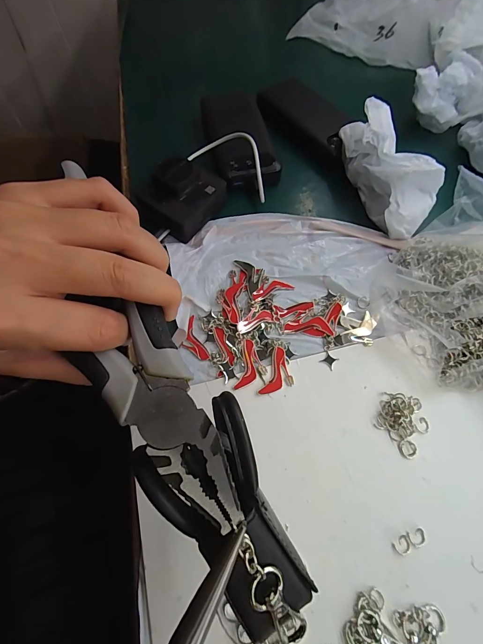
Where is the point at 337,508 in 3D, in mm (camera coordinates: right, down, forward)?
(74, 144, 252)

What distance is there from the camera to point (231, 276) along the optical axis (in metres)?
0.336

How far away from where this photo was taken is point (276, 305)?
1.055ft

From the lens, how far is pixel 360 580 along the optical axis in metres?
0.233

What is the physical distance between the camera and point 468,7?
406mm

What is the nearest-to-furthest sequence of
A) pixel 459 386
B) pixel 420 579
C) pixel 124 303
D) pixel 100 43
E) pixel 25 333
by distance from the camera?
pixel 25 333
pixel 124 303
pixel 420 579
pixel 459 386
pixel 100 43

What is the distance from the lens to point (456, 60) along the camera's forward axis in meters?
0.382

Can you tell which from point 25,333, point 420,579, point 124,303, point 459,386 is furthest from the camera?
point 459,386

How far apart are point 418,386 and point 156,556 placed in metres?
0.250

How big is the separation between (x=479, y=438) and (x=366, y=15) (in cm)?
62.7

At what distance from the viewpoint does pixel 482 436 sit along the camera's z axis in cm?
27.0

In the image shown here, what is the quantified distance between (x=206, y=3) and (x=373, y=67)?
37.5cm

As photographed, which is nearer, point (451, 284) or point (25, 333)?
point (25, 333)

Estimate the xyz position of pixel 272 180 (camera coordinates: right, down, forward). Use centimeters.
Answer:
(3.8, -17.2, 38.3)

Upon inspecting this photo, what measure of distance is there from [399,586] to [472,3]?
0.654m

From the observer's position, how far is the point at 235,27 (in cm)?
65.9

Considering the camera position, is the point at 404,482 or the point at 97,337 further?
the point at 404,482

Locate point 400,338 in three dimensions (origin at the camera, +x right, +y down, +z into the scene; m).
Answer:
(0.152, 0.015, 0.305)

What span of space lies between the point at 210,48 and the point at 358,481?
878 mm

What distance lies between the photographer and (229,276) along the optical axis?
0.336 m

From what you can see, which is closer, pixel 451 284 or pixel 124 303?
pixel 124 303

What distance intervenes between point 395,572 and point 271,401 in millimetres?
146

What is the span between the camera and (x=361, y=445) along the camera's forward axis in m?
0.270
